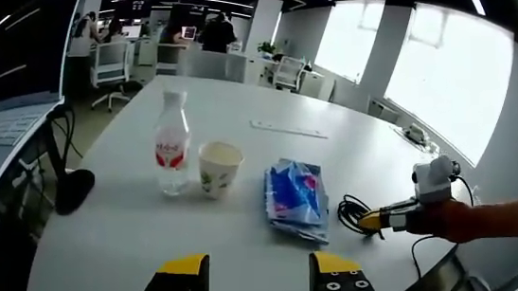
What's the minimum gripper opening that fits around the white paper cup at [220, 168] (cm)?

Probably around 5.8 centimetres.

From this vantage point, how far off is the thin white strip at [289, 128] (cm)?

Roughly 68.0 centimetres from the viewpoint.

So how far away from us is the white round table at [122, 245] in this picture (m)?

About 0.215 metres.

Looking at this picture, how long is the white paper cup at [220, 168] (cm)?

Probably 9.3 centimetres.

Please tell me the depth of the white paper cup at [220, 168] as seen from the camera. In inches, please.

Maybe 11.5 inches.

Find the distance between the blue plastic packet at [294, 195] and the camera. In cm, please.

I'd estimate 32.9 centimetres.

